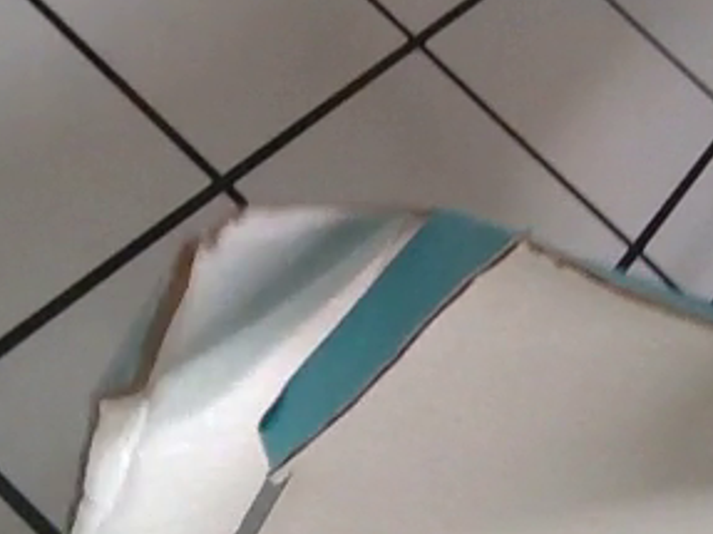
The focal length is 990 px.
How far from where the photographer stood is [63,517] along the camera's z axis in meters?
0.206

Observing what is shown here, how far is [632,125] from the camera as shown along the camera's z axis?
0.360 meters

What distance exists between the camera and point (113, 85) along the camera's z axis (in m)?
0.270

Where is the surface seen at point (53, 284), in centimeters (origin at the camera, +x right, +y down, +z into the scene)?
(-7.3, 0.4, 23.3)

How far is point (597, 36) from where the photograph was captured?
380 mm

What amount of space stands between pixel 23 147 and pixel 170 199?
0.128 ft

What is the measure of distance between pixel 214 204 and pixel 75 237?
40 mm

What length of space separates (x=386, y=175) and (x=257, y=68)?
1.97 inches

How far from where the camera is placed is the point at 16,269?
9.08 inches

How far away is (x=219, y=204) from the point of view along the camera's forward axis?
26.6 centimetres

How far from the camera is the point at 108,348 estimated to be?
0.757 feet

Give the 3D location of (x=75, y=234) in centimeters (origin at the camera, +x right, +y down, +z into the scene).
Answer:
(-7.0, -0.8, 24.2)

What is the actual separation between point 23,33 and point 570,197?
0.576 feet

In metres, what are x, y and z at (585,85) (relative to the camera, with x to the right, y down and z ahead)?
(0.082, -0.065, 0.360)

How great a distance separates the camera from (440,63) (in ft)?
1.096

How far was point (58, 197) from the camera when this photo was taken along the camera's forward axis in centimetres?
24.6

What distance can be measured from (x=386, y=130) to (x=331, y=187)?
0.032m
